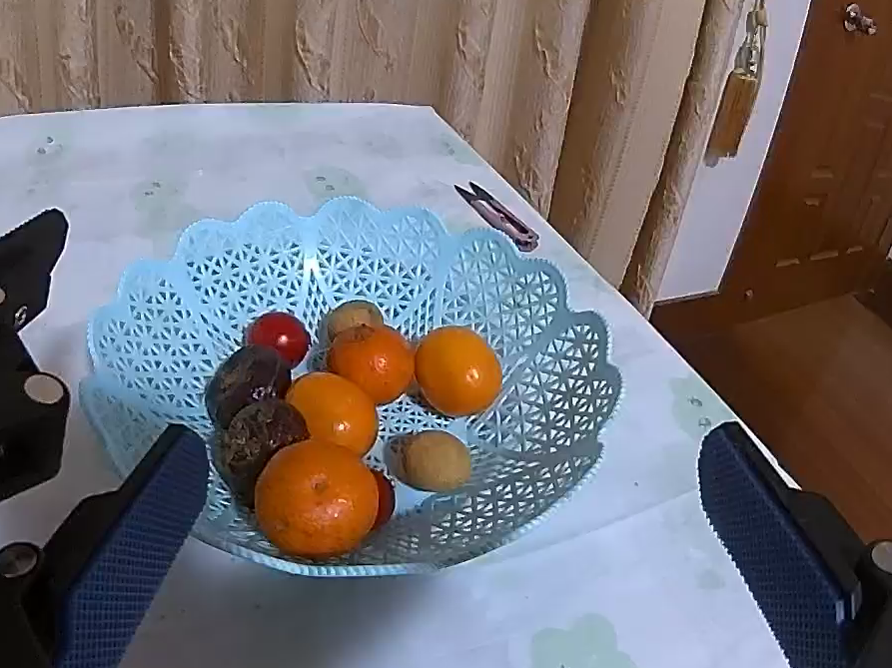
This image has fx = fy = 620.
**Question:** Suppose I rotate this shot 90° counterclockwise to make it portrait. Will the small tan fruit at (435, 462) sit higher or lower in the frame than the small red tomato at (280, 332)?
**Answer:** Higher

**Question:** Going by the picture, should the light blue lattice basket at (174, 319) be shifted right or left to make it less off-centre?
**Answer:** Right

